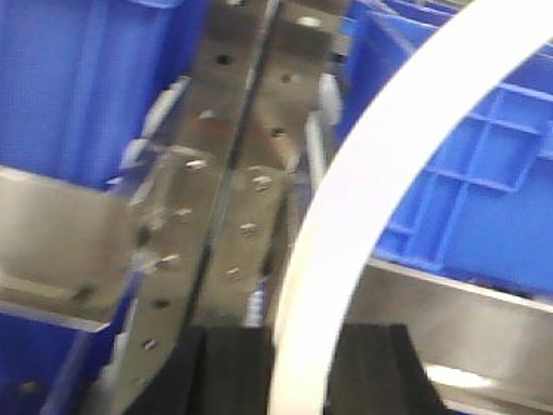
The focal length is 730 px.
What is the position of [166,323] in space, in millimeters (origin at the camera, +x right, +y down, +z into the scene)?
(-94, 99, 625)

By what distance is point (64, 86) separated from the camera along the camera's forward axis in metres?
0.50

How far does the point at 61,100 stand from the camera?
50.0cm

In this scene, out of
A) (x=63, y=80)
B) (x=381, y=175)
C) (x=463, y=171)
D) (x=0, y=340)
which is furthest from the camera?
(x=0, y=340)

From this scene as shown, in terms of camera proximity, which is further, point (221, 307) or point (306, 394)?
point (221, 307)

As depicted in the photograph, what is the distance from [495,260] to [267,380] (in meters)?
0.55

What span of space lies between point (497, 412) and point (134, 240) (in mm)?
308

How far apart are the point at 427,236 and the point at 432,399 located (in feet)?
1.69

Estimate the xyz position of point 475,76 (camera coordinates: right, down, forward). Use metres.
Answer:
(0.026, -0.017, 0.093)

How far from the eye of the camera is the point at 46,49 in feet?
1.59

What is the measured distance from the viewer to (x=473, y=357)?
1.893 ft

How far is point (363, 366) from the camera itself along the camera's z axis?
9.8cm

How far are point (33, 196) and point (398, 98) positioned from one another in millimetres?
453

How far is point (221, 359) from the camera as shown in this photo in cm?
10.2

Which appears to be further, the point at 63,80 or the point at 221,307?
the point at 221,307

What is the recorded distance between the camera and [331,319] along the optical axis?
0.320ft

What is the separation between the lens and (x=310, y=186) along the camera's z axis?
62.4 centimetres

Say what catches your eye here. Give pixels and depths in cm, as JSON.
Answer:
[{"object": "white curved PVC pipe", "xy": [365, 140], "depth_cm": 9.8}]
